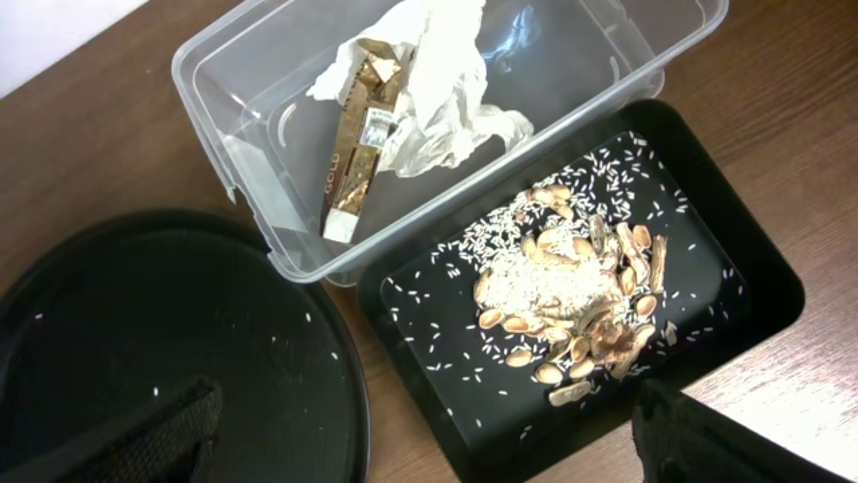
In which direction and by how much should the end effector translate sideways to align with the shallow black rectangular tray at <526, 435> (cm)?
7.7 centimeters to the right

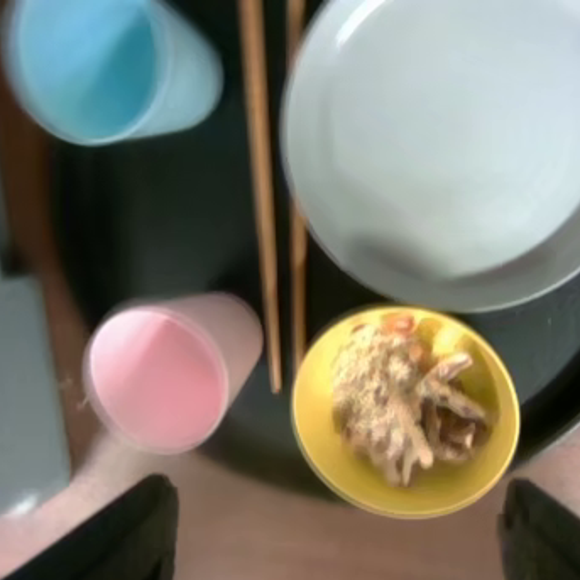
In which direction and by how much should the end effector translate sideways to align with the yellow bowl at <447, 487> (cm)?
6.2 centimeters to the right

